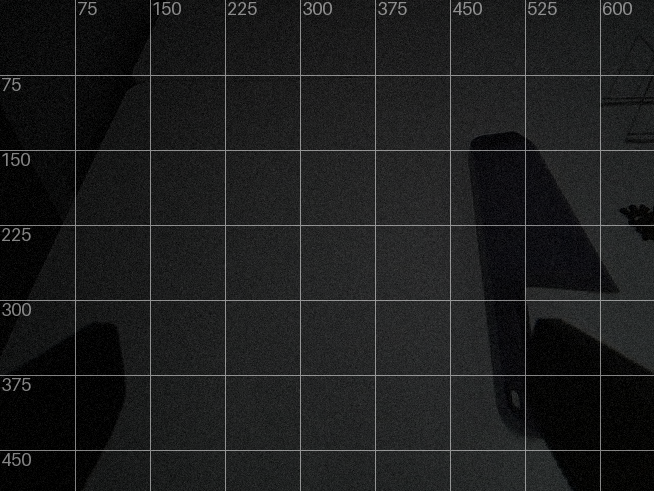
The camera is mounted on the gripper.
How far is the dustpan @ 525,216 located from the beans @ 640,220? About 0.106 metres.
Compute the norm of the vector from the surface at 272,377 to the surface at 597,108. About 0.494 metres.
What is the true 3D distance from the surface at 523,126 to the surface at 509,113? About 0.028 metres.
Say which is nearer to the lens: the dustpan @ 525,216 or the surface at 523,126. The dustpan @ 525,216.
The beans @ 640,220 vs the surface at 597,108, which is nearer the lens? The beans @ 640,220.
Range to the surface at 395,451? About 0.354 metres.
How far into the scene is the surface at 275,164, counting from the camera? About 0.552 metres.
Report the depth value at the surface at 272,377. About 0.390 metres.
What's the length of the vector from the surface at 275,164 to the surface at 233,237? About 0.109 metres.
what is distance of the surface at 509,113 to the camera About 0.603 metres.
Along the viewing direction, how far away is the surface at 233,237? About 0.484 metres.
